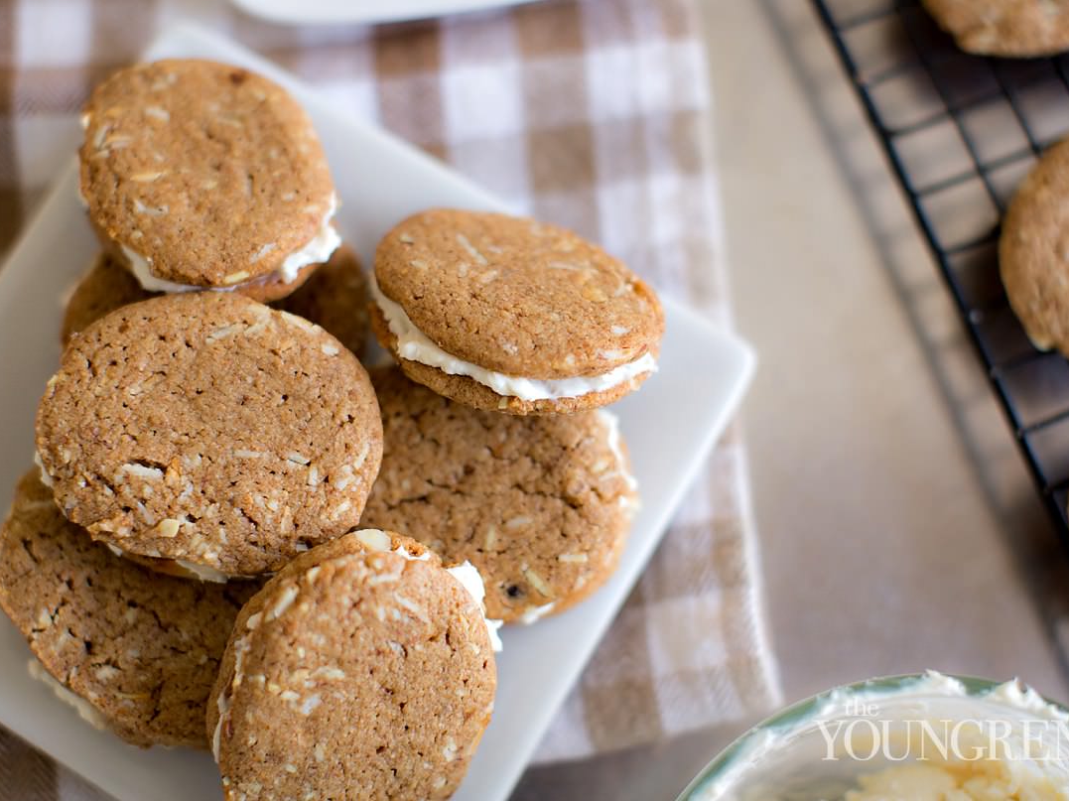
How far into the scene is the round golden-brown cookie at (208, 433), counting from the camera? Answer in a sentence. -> From the lens, the round golden-brown cookie at (208, 433) is about 285 mm away.
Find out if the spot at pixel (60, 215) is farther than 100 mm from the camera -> yes
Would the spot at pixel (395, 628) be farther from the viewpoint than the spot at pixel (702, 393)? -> no
